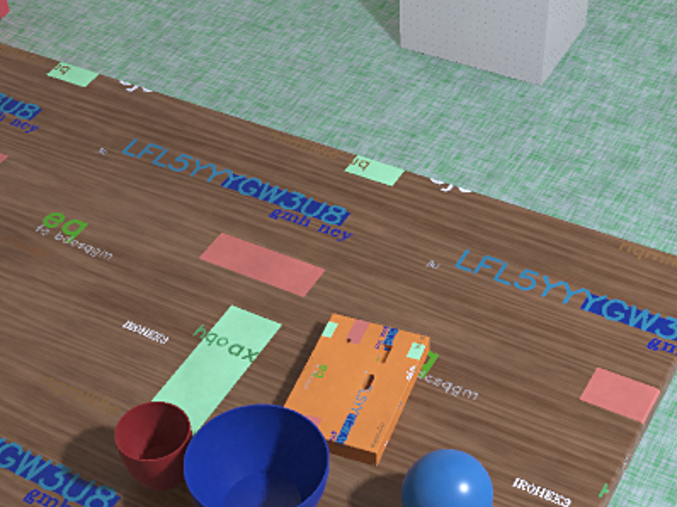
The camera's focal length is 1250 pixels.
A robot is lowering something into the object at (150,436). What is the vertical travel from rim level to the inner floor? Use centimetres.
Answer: 4.5 cm
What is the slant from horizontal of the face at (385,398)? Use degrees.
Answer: 0 deg
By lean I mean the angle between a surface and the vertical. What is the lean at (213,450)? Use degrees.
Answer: 20 deg
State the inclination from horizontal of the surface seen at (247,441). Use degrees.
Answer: 64 deg
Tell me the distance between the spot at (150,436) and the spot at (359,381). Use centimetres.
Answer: 17.3 cm
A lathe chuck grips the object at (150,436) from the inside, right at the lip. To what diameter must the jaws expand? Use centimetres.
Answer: 5.5 cm
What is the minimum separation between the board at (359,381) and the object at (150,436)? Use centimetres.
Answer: 6.7 cm
